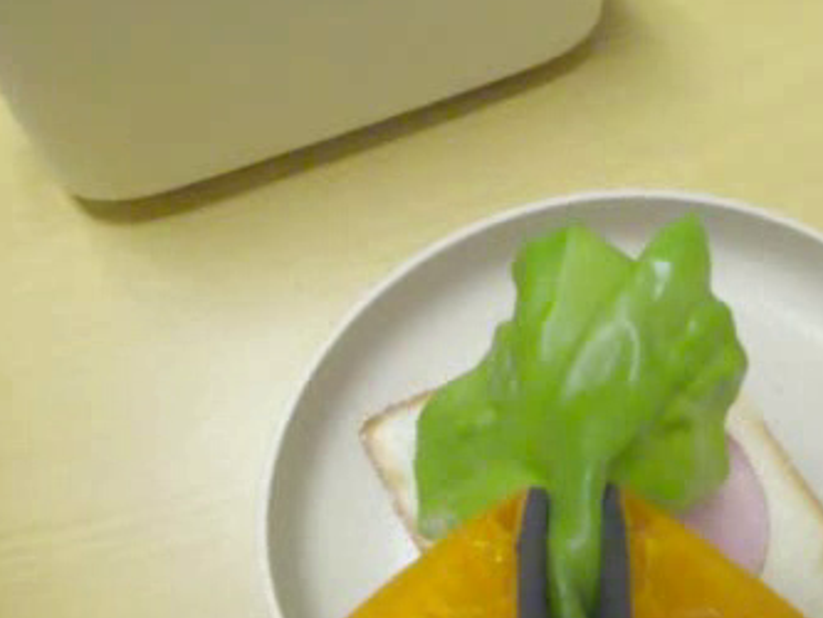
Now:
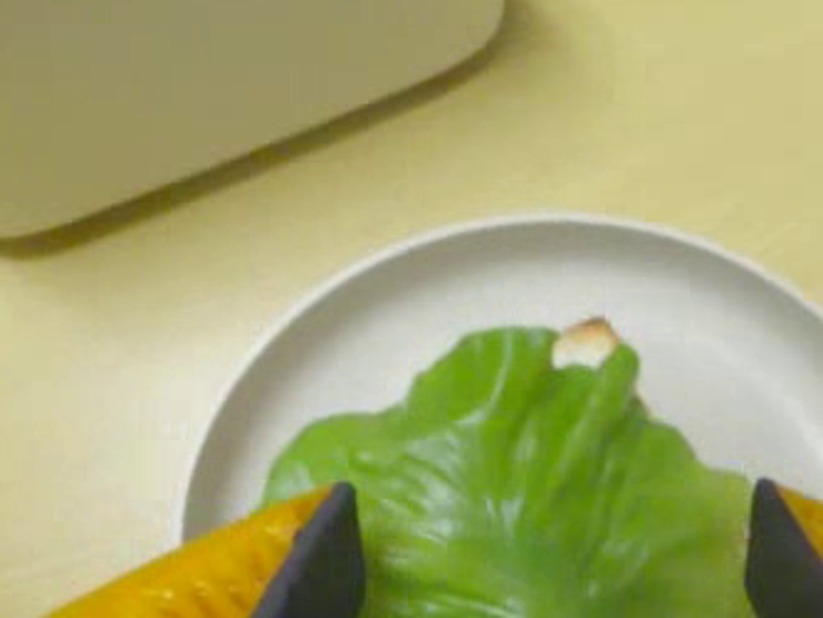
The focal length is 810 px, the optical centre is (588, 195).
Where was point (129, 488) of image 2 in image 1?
[217, 448]
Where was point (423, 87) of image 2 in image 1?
[525, 79]
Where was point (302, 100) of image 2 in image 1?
[410, 83]
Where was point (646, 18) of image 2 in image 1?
[738, 22]
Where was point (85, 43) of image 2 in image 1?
[209, 11]
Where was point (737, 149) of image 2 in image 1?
out of view
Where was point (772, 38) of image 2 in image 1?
out of view
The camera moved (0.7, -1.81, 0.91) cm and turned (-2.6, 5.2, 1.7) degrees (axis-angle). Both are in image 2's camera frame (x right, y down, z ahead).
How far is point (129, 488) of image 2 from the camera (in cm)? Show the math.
Match in image 1: (217, 448)
Lens distortion: too large to triangulate
Depth by eye ≈ 19.6 cm
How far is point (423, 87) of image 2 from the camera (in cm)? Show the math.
Match in image 1: (525, 79)
Lens distortion: too large to triangulate
Depth by eye ≈ 29.6 cm
